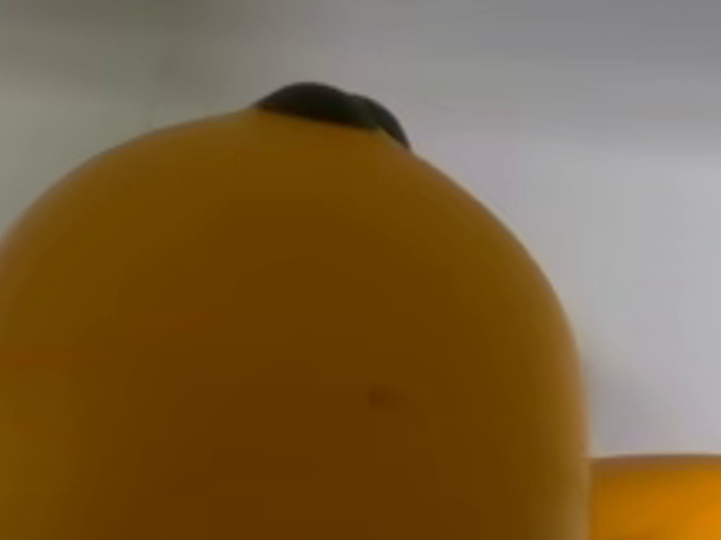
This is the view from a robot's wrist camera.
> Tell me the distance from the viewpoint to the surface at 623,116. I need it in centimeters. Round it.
The distance between the lens and the surface at 623,116 is 21cm.
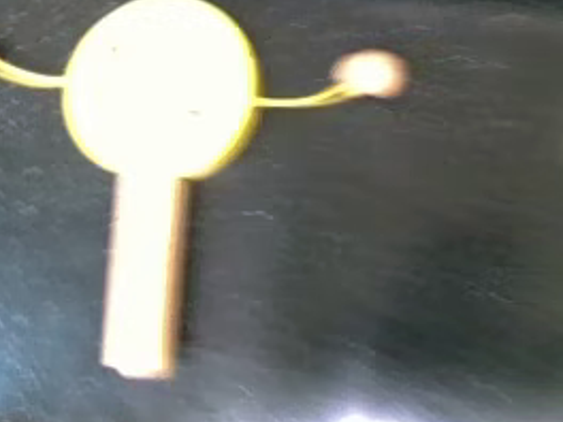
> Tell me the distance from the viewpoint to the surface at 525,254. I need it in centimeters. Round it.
The distance between the lens and the surface at 525,254 is 18cm.
